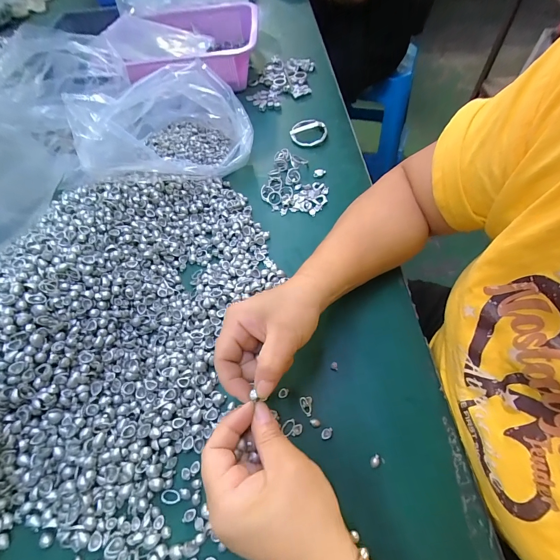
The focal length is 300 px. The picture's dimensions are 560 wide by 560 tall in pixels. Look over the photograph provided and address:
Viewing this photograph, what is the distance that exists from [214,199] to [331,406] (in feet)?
1.001

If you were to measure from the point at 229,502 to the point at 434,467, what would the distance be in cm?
18.1

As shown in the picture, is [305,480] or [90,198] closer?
[305,480]

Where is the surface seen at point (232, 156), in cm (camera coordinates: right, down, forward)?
(-6.8, -17.9, 43.9)

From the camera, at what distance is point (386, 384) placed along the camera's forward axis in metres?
0.290

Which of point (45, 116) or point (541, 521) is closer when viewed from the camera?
point (541, 521)

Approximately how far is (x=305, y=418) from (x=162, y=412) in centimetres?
13.5

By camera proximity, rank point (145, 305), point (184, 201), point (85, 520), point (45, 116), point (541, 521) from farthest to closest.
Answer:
point (45, 116) → point (184, 201) → point (145, 305) → point (85, 520) → point (541, 521)

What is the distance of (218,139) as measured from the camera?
485 millimetres

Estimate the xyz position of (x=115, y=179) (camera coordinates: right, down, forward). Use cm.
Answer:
(-21.8, -13.3, 40.1)

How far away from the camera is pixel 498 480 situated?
204mm

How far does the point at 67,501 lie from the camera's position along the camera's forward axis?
0.254 metres

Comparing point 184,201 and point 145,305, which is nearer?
point 145,305

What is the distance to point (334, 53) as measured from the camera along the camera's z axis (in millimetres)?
777

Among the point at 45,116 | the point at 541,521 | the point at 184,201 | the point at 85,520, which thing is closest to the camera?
the point at 541,521

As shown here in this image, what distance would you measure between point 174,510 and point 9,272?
0.291 metres

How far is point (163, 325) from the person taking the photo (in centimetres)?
33.7

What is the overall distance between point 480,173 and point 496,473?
0.219m

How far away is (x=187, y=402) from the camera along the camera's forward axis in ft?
0.964

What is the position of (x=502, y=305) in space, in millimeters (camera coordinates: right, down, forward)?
(169, 19, 230)

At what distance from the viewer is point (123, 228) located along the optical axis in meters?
0.367

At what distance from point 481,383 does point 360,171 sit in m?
0.314

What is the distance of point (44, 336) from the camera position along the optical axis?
29.5cm
